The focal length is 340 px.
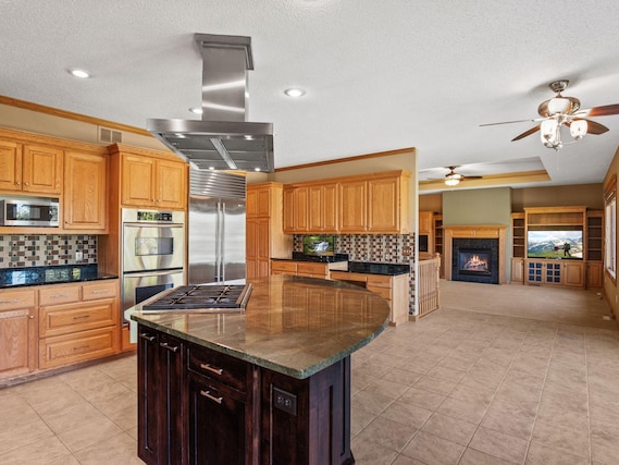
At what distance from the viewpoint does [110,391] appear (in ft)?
9.67

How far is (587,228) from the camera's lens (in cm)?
865

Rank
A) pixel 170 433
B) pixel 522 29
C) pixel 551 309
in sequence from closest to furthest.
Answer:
pixel 170 433 → pixel 522 29 → pixel 551 309

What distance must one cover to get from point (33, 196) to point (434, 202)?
1033 centimetres

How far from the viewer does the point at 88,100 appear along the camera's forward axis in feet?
11.0

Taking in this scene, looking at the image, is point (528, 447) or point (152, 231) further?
point (152, 231)

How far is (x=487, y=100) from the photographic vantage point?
3.33 meters

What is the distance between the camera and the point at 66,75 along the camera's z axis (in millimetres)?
2832

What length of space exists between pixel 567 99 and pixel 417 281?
10.3 feet

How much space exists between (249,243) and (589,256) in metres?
8.52

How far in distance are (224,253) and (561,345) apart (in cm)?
453

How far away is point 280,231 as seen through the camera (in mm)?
6544

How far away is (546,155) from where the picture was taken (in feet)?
18.6

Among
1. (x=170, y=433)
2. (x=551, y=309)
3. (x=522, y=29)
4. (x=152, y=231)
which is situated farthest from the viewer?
(x=551, y=309)

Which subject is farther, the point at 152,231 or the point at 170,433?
the point at 152,231

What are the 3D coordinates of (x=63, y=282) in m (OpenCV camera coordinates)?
(-2.39, 0.49, 3.28)

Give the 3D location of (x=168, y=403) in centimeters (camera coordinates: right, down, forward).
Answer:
(-75, 90, 179)

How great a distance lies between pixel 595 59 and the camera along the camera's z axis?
253 cm

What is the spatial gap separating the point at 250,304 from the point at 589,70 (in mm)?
3169

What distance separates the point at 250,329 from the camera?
164 centimetres

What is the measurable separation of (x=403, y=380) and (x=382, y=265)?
2549 millimetres

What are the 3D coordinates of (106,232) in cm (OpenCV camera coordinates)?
(-230, 0, 383)

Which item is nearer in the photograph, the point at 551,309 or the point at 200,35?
the point at 200,35
